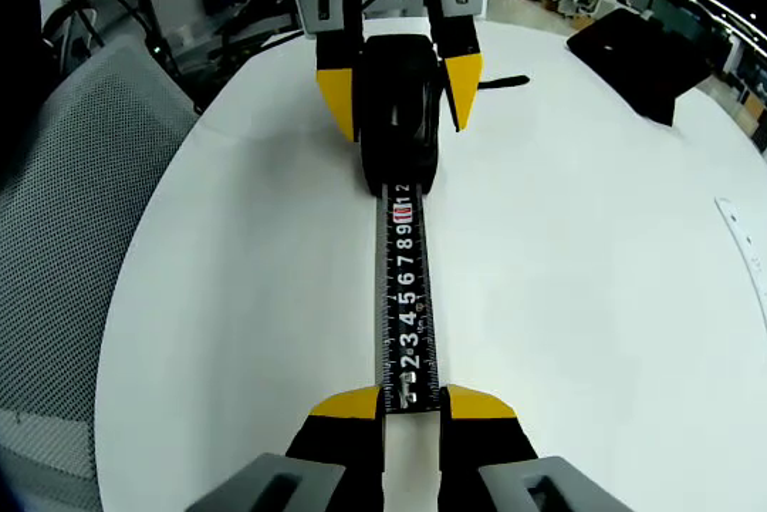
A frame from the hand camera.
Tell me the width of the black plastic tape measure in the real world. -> ~22mm.
